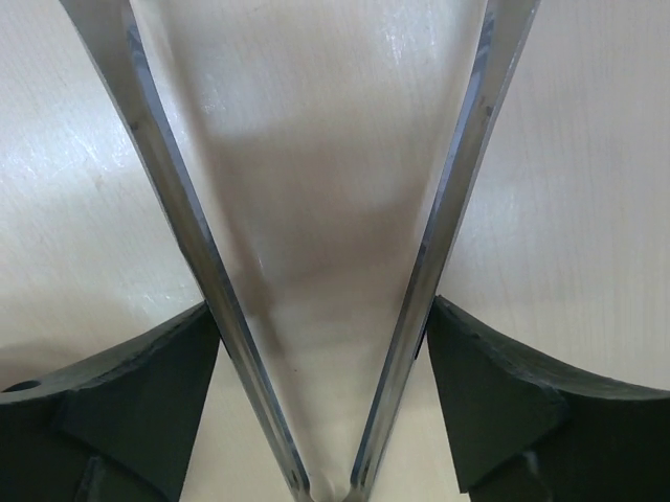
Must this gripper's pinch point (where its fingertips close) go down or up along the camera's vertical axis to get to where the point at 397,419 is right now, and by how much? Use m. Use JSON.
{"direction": "down", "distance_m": 0.051}

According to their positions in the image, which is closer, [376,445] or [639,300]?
[639,300]

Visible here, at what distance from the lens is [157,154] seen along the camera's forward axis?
12.9 centimetres

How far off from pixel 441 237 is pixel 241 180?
71 millimetres

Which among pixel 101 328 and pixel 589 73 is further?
pixel 101 328

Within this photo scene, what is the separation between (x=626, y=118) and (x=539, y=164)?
0.030 metres

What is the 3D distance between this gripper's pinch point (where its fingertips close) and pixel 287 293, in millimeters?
14

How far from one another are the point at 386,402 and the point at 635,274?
108 mm

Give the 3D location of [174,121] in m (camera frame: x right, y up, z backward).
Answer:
(-0.050, 0.041, -0.126)

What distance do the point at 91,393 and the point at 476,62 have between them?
0.423ft

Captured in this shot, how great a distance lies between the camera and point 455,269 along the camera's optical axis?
149 millimetres

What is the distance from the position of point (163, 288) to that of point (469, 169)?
0.372ft

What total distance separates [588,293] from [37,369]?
0.214 metres

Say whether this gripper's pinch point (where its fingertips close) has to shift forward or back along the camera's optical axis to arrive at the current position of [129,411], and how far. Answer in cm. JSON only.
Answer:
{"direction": "back", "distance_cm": 6.4}

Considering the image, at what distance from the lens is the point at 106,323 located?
15.2 cm

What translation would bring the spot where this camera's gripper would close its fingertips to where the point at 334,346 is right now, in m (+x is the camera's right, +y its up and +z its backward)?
(0.004, -0.017, -0.011)

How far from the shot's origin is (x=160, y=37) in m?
0.117

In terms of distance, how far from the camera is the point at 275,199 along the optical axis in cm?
13.7

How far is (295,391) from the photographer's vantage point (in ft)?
0.552

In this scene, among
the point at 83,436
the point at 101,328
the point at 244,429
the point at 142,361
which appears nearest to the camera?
the point at 83,436

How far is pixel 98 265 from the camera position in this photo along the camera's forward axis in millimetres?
143

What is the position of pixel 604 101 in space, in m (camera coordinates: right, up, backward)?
(0.084, 0.048, -0.129)

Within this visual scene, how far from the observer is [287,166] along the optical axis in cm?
13.3

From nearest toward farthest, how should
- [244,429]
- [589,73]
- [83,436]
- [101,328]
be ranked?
[83,436] → [589,73] → [101,328] → [244,429]

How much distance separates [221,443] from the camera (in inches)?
7.01

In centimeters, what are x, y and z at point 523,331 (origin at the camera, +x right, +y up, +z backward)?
(7.3, -3.0, -16.0)
